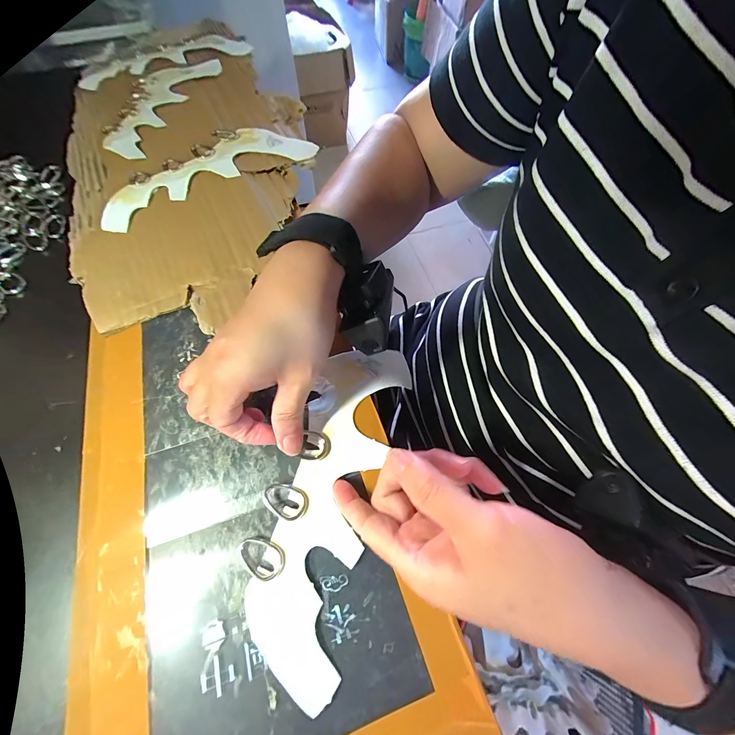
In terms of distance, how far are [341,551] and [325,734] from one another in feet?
0.27

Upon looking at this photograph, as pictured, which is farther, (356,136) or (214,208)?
(356,136)

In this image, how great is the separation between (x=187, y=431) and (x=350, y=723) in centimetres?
19.7

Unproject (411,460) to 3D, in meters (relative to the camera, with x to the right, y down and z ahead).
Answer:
(0.023, 0.049, 0.166)

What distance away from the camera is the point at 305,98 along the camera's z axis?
1.25 metres

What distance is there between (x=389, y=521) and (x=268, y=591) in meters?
0.09

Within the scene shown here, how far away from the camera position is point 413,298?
1.40 m

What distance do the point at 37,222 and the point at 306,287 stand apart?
334 millimetres

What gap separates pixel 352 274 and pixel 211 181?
0.25m

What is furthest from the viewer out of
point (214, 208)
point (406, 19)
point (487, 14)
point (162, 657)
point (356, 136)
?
point (356, 136)

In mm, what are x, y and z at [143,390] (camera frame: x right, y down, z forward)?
(-173, 18, 240)

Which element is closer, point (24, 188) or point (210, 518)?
point (210, 518)

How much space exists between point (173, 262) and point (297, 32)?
1380 millimetres

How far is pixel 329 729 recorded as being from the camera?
0.528 feet

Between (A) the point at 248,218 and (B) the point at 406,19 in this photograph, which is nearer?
(A) the point at 248,218

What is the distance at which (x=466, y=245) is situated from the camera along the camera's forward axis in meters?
1.35

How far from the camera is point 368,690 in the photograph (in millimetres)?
169

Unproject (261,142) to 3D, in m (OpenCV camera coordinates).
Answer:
(-0.123, -0.263, 0.363)

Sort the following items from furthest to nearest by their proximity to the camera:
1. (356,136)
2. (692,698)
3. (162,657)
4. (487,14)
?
(356,136) → (487,14) → (162,657) → (692,698)

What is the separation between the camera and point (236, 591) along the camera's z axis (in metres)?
0.18

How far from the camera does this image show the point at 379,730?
0.16 metres

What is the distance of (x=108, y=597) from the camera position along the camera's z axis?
0.18 metres

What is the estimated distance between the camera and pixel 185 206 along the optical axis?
31.5 centimetres
